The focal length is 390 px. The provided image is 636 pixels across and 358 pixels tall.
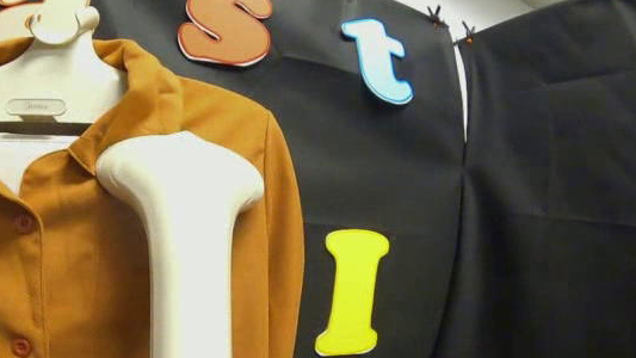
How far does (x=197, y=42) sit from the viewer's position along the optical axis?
736mm

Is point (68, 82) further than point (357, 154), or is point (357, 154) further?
point (357, 154)

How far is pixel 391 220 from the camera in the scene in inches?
35.52

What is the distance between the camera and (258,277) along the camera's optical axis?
10.88 inches

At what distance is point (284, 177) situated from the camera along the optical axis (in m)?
0.326

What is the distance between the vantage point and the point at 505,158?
3.208 ft

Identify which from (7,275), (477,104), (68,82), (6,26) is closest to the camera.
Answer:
(7,275)

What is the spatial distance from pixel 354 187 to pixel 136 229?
25.59 inches

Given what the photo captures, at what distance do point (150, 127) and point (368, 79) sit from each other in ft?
2.402

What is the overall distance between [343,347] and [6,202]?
76.4 centimetres

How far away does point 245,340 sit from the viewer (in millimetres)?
255

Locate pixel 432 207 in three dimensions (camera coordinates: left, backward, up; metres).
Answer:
(-0.299, -0.981, -0.069)

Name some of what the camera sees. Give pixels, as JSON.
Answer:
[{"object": "white garment steamer", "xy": [187, 306]}, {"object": "white hanger form", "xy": [43, 85]}]

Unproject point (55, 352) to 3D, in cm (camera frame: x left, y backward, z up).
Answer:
(16.9, -19.0, -13.0)

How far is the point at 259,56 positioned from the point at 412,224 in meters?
0.556

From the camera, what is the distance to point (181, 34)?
2.378ft

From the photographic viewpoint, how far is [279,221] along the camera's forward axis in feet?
1.008

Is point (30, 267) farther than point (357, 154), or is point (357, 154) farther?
point (357, 154)
